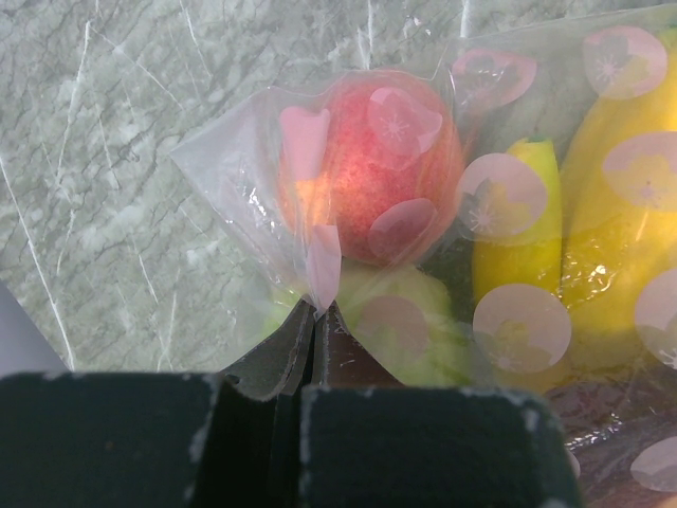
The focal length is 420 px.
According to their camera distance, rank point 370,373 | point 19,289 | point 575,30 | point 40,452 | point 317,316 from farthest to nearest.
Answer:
point 19,289, point 575,30, point 317,316, point 370,373, point 40,452

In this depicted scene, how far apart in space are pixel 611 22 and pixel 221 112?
18.7 cm

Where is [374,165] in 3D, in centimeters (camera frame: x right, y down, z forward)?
(1.4, -3.4, 15.6)

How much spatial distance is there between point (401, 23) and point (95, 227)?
20.9cm

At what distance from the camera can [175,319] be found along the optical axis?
0.257m

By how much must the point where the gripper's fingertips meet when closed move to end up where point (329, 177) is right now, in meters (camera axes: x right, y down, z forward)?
(0.003, -0.047, 0.005)

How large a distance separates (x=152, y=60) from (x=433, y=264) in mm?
183

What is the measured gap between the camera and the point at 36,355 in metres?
0.286

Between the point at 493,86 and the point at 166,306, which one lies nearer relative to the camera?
the point at 493,86

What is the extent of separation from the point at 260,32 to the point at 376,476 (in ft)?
0.732

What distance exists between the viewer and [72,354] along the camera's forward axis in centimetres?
27.9

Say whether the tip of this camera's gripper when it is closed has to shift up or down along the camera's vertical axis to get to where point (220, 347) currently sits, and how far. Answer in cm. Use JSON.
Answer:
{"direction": "down", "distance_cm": 3.9}

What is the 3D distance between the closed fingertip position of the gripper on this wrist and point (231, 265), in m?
0.108

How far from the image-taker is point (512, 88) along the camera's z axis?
18.8 centimetres

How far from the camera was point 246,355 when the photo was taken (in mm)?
91

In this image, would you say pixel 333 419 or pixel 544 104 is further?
pixel 544 104

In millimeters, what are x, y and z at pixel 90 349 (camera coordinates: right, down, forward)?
(-166, 62, 275)

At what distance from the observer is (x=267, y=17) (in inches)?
8.05

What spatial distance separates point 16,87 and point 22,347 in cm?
17.1

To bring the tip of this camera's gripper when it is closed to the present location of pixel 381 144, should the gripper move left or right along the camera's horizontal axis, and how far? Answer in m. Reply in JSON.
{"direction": "right", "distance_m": 0.023}

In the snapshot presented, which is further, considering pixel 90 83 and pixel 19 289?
pixel 19 289

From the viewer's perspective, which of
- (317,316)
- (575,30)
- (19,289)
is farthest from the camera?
(19,289)

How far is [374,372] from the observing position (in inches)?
3.25

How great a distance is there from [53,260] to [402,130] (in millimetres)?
238

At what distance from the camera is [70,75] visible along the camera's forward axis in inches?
9.09

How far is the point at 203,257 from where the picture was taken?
243 millimetres

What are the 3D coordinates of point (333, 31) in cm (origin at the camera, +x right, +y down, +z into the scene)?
(-0.2, -11.0, 20.1)
